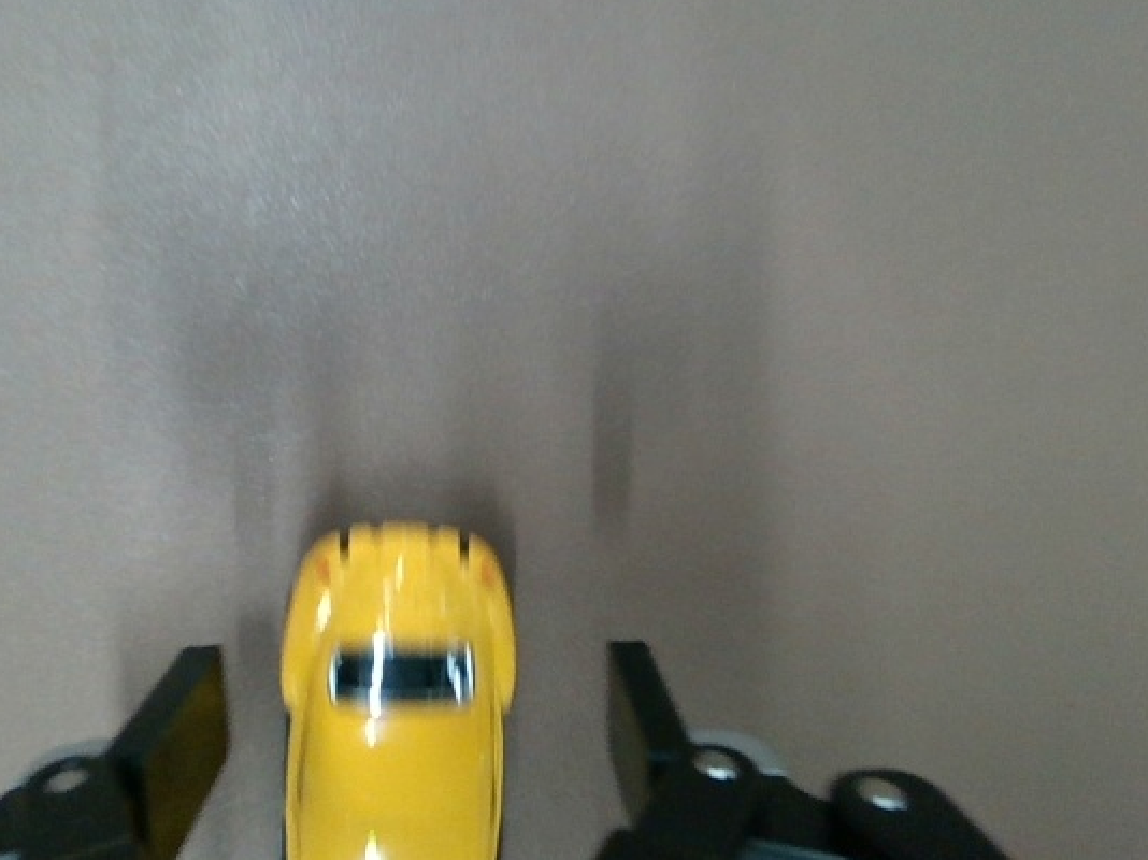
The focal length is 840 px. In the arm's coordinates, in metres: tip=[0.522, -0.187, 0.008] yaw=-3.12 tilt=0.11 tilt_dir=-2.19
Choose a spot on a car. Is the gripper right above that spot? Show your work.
Car: at (398, 697)
Going straight down, the gripper lands at: (418, 669)
Error right in the picture ≈ -0.004 m
Error up in the picture ≈ 0.006 m (measured in the arm's xy plane; from this camera angle, the point appears below the landing spot)
Picture right, in the arm's axes = (cos(yaw), sin(yaw)) = (cos(-3.12), sin(-3.12)) = (-1.000, -0.022)
Picture up, in the arm's axes = (-sin(yaw), cos(yaw)) = (0.022, -1.000)
Move = error right * picture right + error up * picture up = -0.004 * (-1.000, -0.022) + 0.006 * (0.022, -1.000) = (0.004, -0.006) m
Goal = tip + move = (0.522, -0.187) + (0.004, -0.006) = (0.526, -0.193) m
Distance to move = sqrt(0.004^2 + (-0.006)^2) = 0.007 m
Lined up (within 0.02 m)? 0.007 < 0.02, so yes
